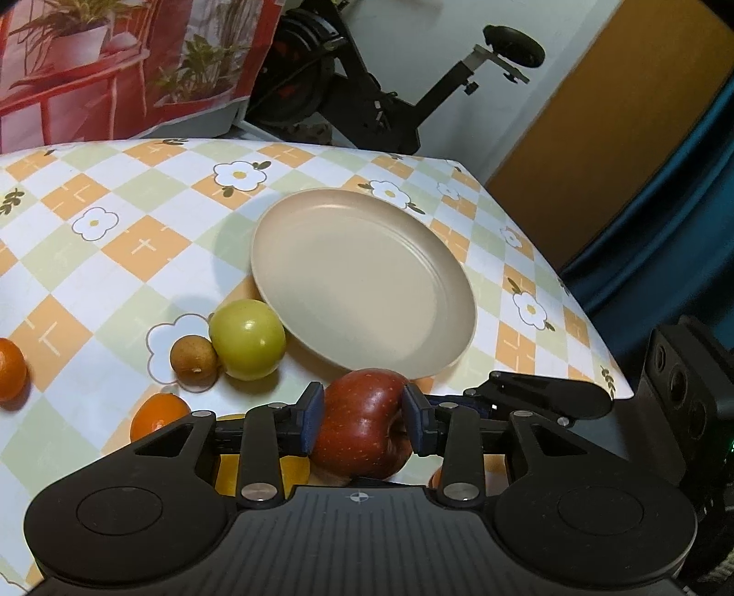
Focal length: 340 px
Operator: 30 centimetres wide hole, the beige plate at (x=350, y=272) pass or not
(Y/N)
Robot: Y.
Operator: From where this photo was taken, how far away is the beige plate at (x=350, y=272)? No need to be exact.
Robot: 0.29 metres.
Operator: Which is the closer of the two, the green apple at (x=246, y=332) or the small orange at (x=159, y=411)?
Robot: The small orange.
